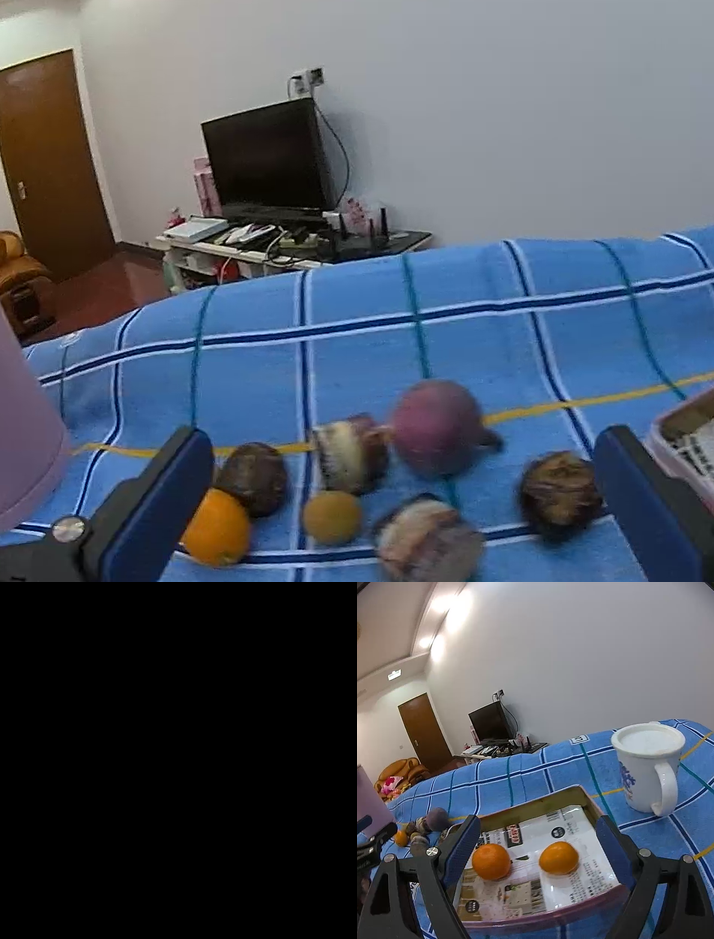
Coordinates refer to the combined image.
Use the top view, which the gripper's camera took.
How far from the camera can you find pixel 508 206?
4.537 feet

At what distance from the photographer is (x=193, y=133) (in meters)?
2.424

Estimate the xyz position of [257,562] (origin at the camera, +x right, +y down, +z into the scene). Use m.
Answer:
(-0.052, 0.131, 0.193)

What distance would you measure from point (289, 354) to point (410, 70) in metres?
1.366

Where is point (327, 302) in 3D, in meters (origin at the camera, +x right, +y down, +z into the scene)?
(-0.021, 0.008, 0.324)

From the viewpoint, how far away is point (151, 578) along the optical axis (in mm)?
72

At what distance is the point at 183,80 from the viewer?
2.304 m

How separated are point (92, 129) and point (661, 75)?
432.7cm

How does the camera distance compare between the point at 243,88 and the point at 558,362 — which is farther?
the point at 243,88

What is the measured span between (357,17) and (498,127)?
673mm

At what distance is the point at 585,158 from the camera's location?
1148 millimetres

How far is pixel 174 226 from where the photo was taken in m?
2.342

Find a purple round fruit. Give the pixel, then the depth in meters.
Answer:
(437, 428), 0.212 meters

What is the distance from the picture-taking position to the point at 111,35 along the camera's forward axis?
276.8 centimetres

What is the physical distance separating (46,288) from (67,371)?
9.737ft

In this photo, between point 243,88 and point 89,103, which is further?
point 89,103

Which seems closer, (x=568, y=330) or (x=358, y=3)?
(x=568, y=330)

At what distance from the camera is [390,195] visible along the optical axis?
5.503 ft
